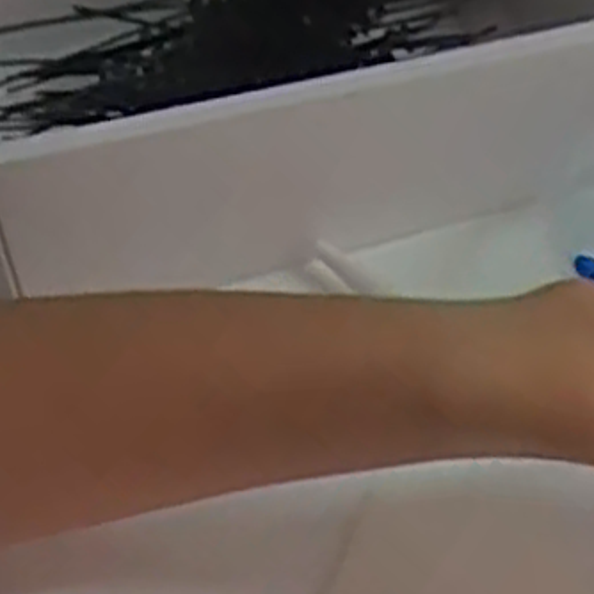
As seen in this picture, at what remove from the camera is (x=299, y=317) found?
0.277 metres

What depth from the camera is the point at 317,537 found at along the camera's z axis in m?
0.372

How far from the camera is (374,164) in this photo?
41.5 centimetres

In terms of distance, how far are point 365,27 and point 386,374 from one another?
0.260 metres

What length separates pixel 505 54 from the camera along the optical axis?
390 millimetres

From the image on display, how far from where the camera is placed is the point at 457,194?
43.2 cm

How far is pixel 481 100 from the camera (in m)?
0.400

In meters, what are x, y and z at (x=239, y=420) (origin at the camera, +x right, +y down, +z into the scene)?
(-0.014, 0.030, 0.286)

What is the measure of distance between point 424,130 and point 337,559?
0.146 meters

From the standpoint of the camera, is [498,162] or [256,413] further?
[498,162]

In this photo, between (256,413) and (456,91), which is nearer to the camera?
(256,413)

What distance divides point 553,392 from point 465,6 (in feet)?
0.885

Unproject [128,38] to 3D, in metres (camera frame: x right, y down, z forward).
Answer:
(-0.061, -0.094, 0.449)

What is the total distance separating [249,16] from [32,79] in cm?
8.6

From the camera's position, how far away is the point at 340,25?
47.9 centimetres

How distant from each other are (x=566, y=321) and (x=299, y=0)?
0.250m

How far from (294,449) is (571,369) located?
7.3cm

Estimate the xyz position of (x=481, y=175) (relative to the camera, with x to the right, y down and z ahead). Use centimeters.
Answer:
(6.6, -4.4, 42.6)

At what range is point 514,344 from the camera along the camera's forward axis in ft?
0.864

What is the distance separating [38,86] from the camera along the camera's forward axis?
44.1 centimetres
